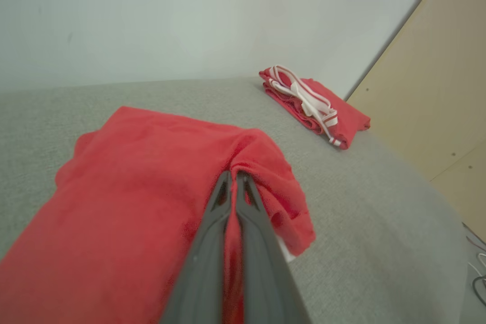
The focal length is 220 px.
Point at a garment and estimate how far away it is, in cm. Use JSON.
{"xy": [319, 109], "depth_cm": 34.5}
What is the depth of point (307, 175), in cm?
26.5
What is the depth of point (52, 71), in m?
0.341
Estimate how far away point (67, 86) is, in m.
0.369
